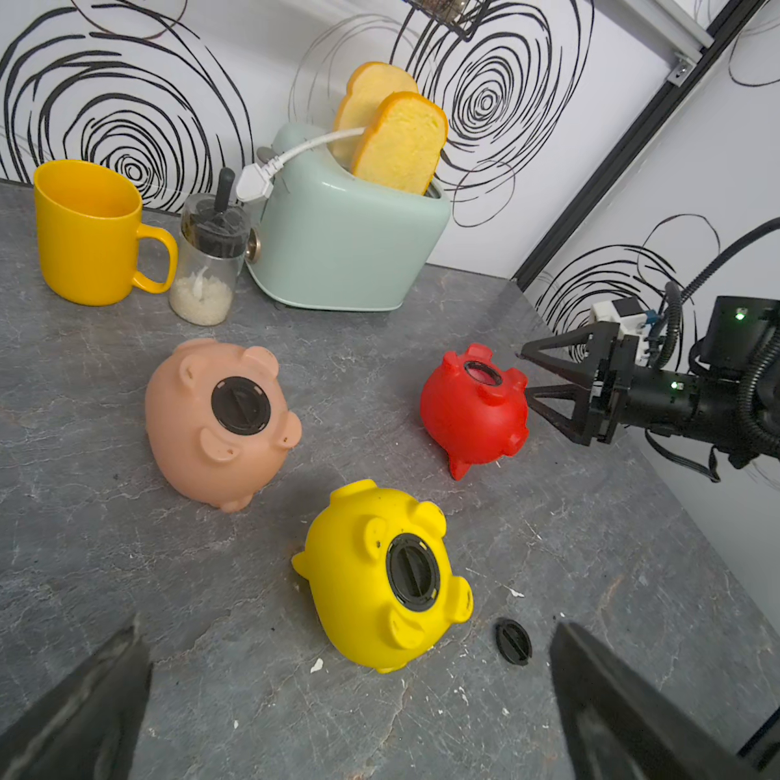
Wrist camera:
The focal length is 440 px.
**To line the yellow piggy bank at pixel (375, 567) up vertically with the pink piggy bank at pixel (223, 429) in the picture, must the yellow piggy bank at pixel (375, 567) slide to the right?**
no

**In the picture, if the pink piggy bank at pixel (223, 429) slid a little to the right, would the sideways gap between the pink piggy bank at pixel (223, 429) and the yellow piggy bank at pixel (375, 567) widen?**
no

